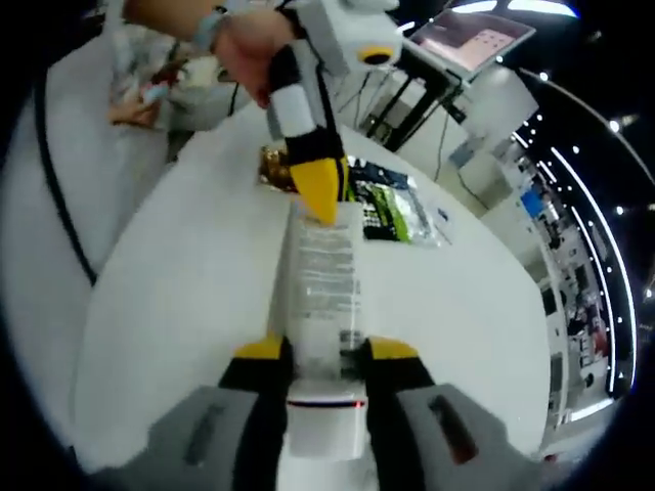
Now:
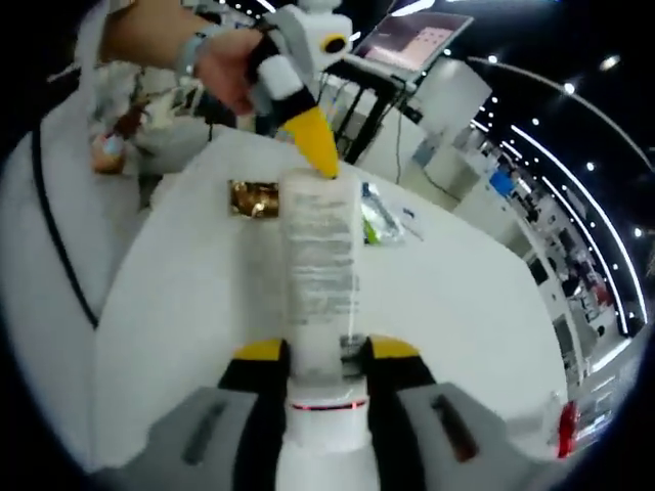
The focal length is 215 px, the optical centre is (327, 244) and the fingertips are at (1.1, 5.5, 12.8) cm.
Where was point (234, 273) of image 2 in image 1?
[254, 251]
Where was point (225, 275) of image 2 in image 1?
[244, 252]
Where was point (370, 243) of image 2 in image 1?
[400, 241]
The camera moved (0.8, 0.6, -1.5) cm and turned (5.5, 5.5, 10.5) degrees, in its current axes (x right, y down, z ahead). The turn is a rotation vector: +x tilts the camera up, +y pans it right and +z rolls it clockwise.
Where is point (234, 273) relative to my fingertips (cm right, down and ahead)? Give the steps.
In image 1: (254, 251)
Lens distortion: too large to triangulate
Estimated depth ≈ 15.4 cm
Right of the camera ≈ -7.2 cm
Down from the camera ≈ 2.3 cm
From the fingertips = (right, down, depth) − fingertips = (-7.2, 2.3, 15.4) − (1.1, 5.5, 12.8) = (-8.3, -3.2, 2.6) cm
Would the fingertips close on that exact spot? no
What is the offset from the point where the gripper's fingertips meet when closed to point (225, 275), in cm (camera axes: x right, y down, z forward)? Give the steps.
In image 1: (244, 252)
Lens distortion: too large to triangulate
Estimated depth ≈ 14.9 cm
Right of the camera ≈ -7.8 cm
Down from the camera ≈ 2.4 cm
From the fingertips = (right, down, depth) − fingertips = (-7.8, 2.4, 14.9) − (1.1, 5.5, 12.8) = (-8.9, -3.1, 2.1) cm
Would the fingertips close on that exact spot? no
